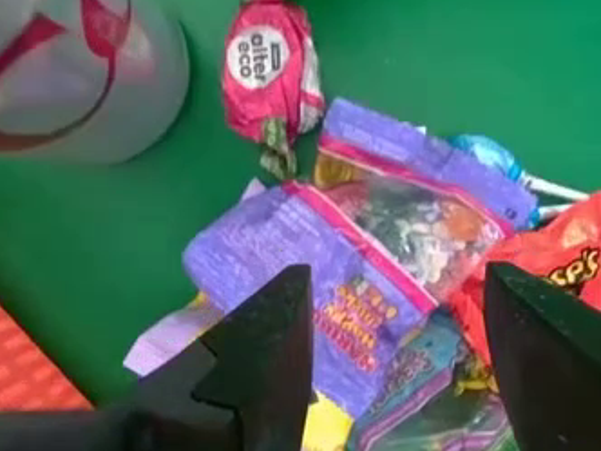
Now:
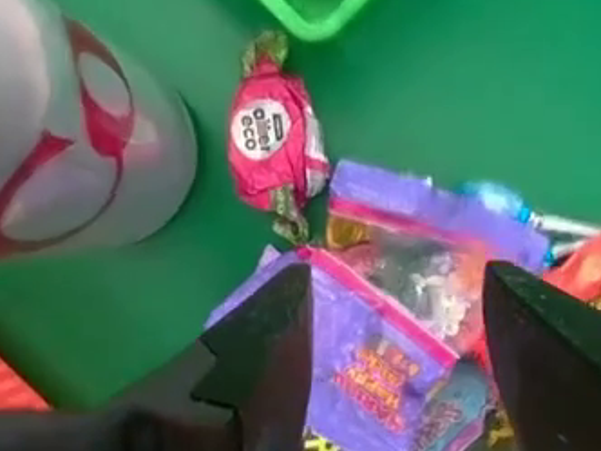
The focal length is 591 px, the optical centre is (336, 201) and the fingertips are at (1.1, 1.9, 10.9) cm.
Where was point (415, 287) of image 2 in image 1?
[400, 232]
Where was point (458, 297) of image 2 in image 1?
[443, 246]
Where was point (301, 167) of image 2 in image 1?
[295, 101]
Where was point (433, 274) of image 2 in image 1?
[419, 221]
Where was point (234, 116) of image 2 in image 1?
[231, 41]
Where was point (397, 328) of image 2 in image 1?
[379, 270]
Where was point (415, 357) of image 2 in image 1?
[394, 301]
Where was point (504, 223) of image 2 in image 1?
[494, 179]
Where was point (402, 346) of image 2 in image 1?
[382, 288]
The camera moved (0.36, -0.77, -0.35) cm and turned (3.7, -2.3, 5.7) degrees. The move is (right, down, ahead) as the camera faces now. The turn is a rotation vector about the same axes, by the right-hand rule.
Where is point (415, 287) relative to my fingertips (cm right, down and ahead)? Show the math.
Same point in image 1: (400, 232)
Lens distortion: small
With the camera's turn undone = (400, 232) rotated by (-3.7, 2.3, -5.7) degrees = (429, 263)
Parallax in y = 263 - 287 = -24 px
Pixels from centre = 263 - 201 = 62 px
Depth = (focal length * move down - pixels from centre * move ahead) / parallax = (591 * (-0.77) - 62 * (-0.35)) / (-24) = (-455.07 - (-21.7)) / (-24) = -433.37 / (-24) = 18.1 cm
Right of the camera = (x - centre x) * depth / focal length = (415 - 336) * 18.1 / 591 = 2.4 cm
Down from the camera = (y - centre y) * depth / focal length = (287 - 201) * 18.1 / 591 = 2.6 cm
From the fingertips = (right, down, depth) - fingertips = (2.4, 2.6, 18.1) - (1.1, 1.9, 10.9) = (1.3, 0.7, 7.2) cm
Would closing now pinch that exact spot? no
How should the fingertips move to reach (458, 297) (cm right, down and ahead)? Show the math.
Same point in image 1: (443, 246)
Lens distortion: small
With the camera's turn undone = (443, 246) rotated by (-3.7, 2.3, -5.7) degrees = (474, 273)
Parallax in y = 273 - 297 = -24 px
Pixels from centre = 273 - 201 = 72 px
Depth = (focal length * move down - pixels from centre * move ahead) / parallax = (591 * (-0.77) - 72 * (-0.35)) / (-24) = (-455.07 - (-25.2)) / (-24) = -429.87 / (-24) = 17.9 cm
Right of the camera = (x - centre x) * depth / focal length = (458 - 336) * 17.9 / 591 = 3.7 cm
Down from the camera = (y - centre y) * depth / focal length = (297 - 201) * 17.9 / 591 = 2.9 cm
From the fingertips = (right, down, depth) - fingertips = (3.7, 2.9, 17.9) - (1.1, 1.9, 10.9) = (2.6, 1.0, 7.0) cm
Would closing now pinch that exact spot? no
